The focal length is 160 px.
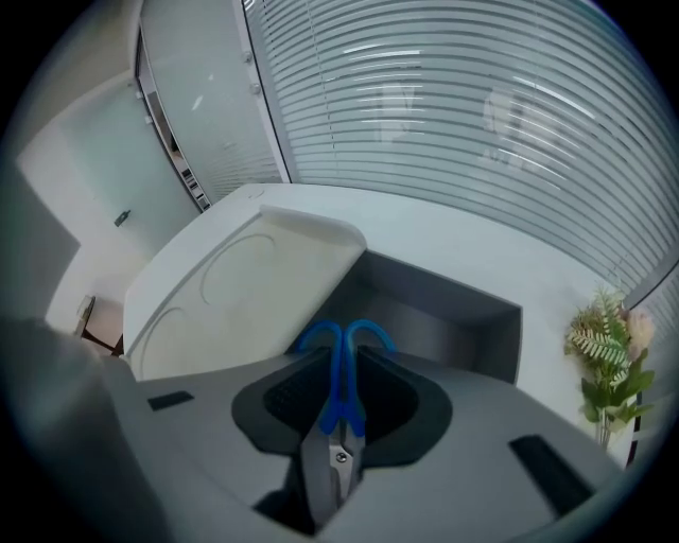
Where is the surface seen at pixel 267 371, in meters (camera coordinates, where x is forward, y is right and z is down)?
(0.064, -0.034, 0.048)

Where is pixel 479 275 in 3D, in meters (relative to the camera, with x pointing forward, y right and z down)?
(0.159, 0.168, 0.007)

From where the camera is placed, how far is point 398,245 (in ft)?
0.679

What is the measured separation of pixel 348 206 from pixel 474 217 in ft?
0.736

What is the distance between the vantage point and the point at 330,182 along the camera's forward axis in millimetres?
397

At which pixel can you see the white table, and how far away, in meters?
(455, 229), 0.208 meters

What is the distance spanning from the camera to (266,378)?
0.061 m

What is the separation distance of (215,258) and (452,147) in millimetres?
379

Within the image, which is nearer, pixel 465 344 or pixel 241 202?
pixel 465 344

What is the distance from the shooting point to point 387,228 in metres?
0.231

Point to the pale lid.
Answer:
(245,285)

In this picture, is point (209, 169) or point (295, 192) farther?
point (209, 169)

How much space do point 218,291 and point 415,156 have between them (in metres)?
0.361

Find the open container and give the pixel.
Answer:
(447,309)

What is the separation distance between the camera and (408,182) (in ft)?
0.960

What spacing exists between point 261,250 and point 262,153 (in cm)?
50.5

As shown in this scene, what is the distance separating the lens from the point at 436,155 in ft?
0.739

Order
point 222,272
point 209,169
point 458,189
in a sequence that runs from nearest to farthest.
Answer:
point 222,272, point 458,189, point 209,169

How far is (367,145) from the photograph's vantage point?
280 millimetres

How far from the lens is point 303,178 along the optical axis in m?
0.433

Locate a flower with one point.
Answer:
[609,361]

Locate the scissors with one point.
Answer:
(341, 408)
